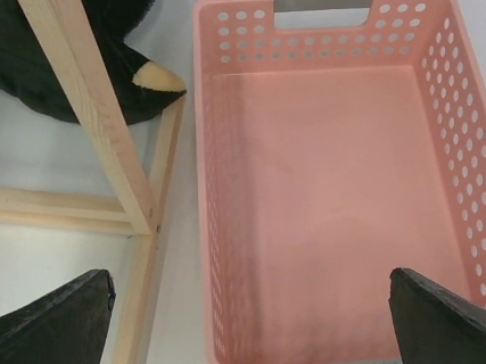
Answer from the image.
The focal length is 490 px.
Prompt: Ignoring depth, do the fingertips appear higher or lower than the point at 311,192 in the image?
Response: lower

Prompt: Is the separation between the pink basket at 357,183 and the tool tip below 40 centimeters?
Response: yes

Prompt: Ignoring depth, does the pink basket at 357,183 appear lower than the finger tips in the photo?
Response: no

